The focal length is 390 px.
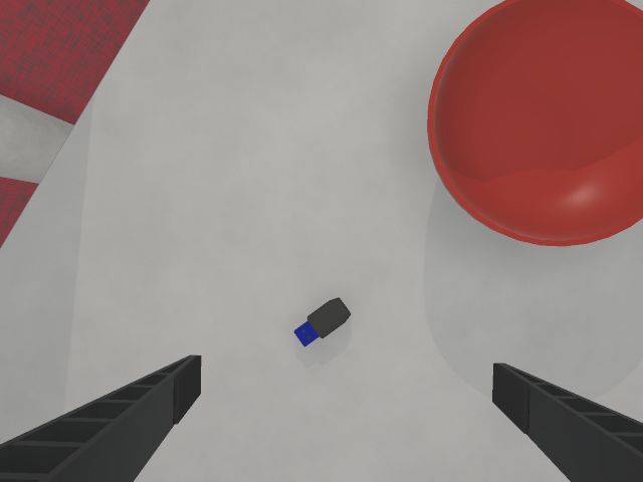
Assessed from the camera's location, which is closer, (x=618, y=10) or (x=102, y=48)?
(x=618, y=10)

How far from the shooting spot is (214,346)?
0.829 ft

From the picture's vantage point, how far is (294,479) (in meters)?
0.25

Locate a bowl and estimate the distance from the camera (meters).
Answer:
[544, 119], 0.235 meters

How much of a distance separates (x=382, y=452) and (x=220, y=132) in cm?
23.1

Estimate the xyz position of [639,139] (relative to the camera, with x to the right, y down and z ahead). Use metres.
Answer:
(0.178, -0.057, 0.216)

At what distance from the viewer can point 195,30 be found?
252mm

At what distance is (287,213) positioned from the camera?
0.25 metres

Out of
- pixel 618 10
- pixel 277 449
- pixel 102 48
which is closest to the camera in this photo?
pixel 618 10

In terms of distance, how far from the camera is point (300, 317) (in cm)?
24.9

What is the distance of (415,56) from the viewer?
24.3cm

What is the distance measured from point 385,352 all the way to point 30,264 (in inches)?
9.59

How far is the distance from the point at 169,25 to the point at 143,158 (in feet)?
0.29

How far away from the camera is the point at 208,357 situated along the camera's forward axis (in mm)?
253

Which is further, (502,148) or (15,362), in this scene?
(15,362)

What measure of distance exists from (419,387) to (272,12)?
25.7 cm

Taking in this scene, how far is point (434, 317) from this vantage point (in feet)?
0.80

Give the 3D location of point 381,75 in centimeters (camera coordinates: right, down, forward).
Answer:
(3.8, -10.5, 24.4)

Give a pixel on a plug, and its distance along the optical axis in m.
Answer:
(323, 321), 0.239 m
